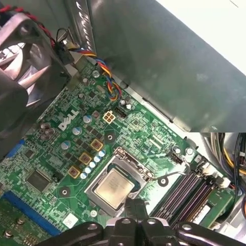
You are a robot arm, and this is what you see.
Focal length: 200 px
What's the as-the-crow-flies distance from the cpu seen at 113,188 to the green motherboard seen at 56,154? [cm] Leave out the unit.
7.0

Find the real distance, not the image one, between the spot at pixel 188,176 and the spot at pixel 163,179. [cm] Leave out the unit.
2.8

Estimate depth: the spot at pixel 104,177. [cm] Leave out the unit.
21.2

Can you tell how far the spot at pixel 86,70 is from the camera? [cm] Leave out the unit.
22.4

